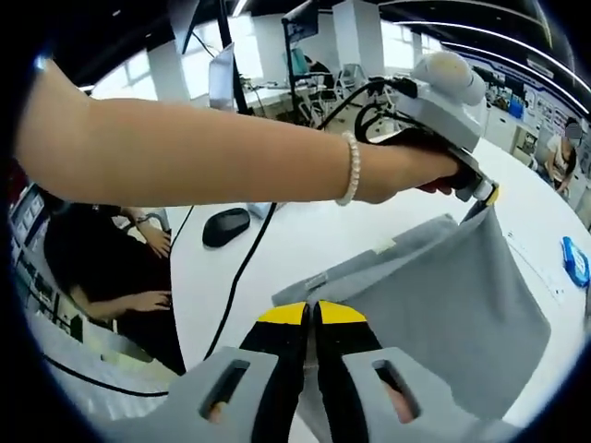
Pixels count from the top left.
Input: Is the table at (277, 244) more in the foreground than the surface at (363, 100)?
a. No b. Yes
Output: b
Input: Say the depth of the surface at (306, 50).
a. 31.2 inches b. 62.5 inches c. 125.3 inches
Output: c
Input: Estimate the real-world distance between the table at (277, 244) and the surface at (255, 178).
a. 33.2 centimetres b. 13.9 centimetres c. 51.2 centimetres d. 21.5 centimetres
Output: d
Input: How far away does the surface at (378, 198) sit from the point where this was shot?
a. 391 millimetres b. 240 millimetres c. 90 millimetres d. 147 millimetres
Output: d
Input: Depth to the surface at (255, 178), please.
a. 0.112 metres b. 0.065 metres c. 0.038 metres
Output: a
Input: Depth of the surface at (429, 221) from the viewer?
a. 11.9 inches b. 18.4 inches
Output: a
